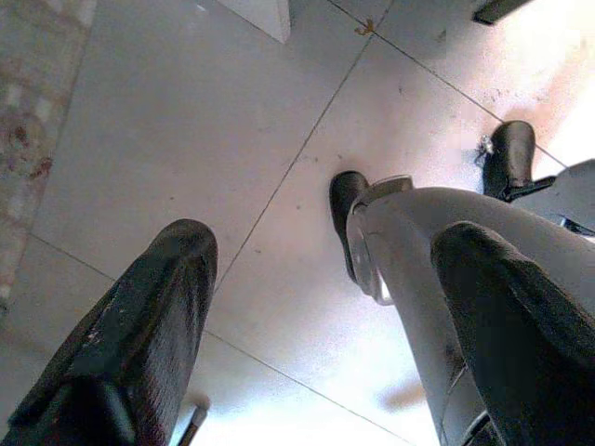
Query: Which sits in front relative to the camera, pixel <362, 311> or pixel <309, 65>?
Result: Pixel <309, 65>
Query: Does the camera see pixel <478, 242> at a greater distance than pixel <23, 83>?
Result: No
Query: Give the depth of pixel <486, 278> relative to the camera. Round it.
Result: About 8 centimetres
